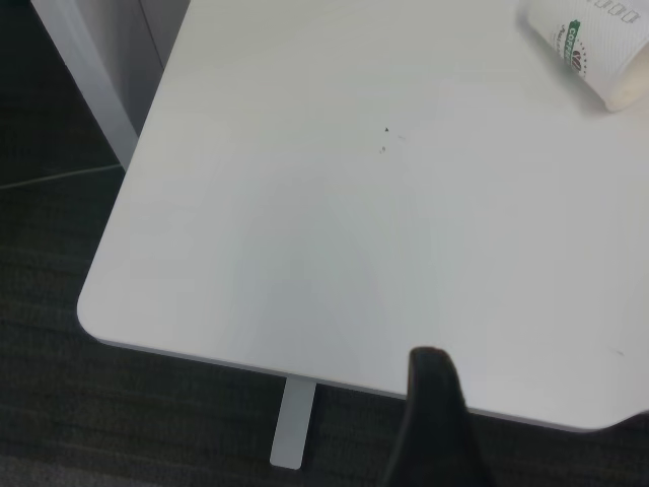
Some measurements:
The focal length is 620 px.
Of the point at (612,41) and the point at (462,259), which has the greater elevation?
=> The point at (612,41).
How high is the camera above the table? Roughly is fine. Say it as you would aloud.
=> Eighteen inches.
